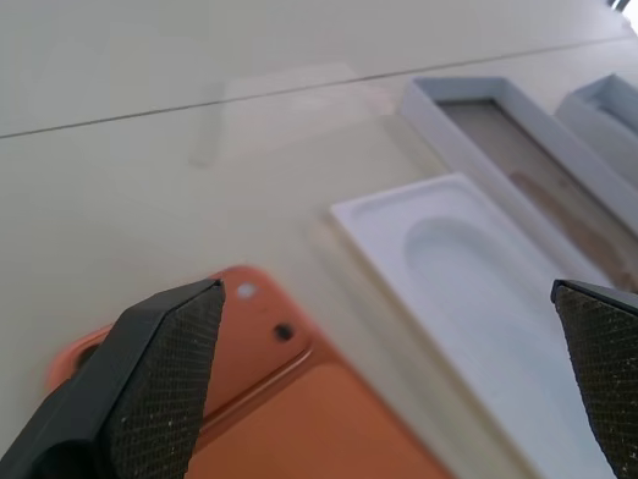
Prompt: How do the spot at pixel (487, 295) and the spot at pixel (432, 353) compare, which is closer to the camera?
Response: the spot at pixel (432, 353)

Prompt: Find the distance between the spot at pixel (455, 269) and the camera.
Response: approximately 22.7 centimeters

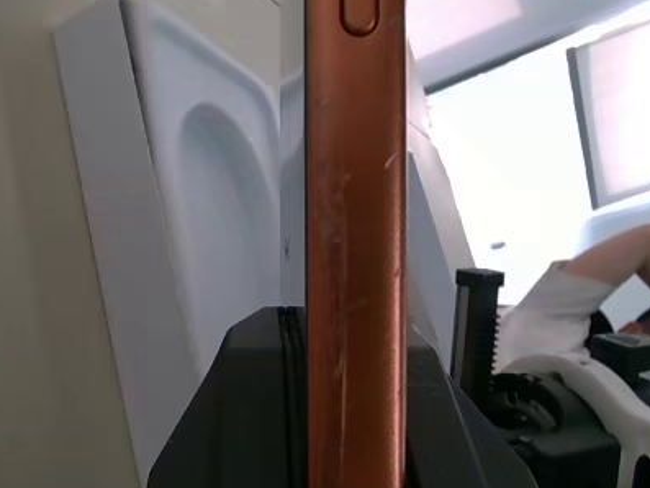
Prompt: How do the spot at pixel (388, 210) and the spot at pixel (179, 293) compare, which is closer to the camera?
Response: the spot at pixel (388, 210)

Prompt: Find the distance between the spot at pixel (483, 311) and the camera.
Response: approximately 22.1 centimeters

